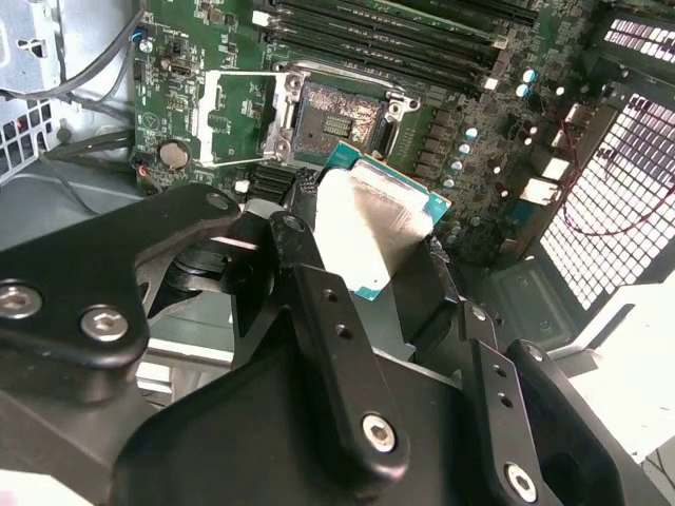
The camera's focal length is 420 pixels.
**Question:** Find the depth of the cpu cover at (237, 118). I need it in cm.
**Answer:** 29.8

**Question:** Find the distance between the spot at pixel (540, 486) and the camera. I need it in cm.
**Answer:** 6.6

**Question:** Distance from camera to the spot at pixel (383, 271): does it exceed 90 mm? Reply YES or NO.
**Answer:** YES

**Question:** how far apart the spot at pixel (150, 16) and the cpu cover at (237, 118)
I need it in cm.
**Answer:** 8.0

